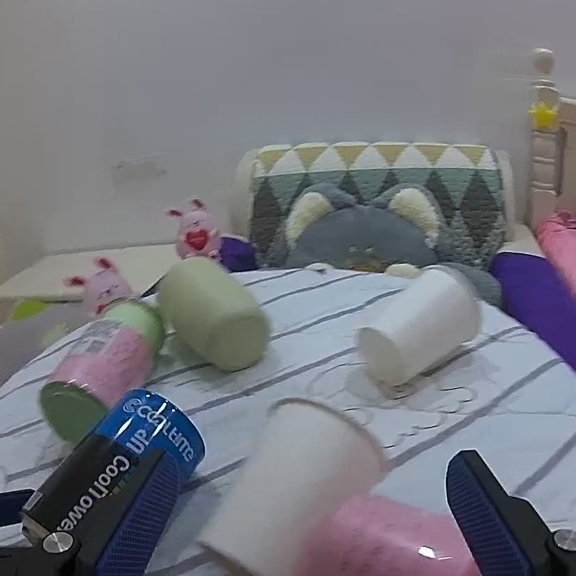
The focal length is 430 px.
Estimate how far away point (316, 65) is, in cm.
101.9
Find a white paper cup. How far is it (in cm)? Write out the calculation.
Pixel: (431, 318)
Edge pixels: (368, 373), (470, 285)
Size in pixels = sqrt((470 - 368)^2 + (373 - 285)^2) = 135 px
Real size: about 10.7 cm
Distance from the camera = focal length * real size / size in pixels = 430 * 10.7 / 135 = 34.1 cm
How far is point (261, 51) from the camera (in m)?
1.022
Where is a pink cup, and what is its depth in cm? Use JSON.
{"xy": [388, 563], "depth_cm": 15.0}
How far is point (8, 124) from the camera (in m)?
1.296
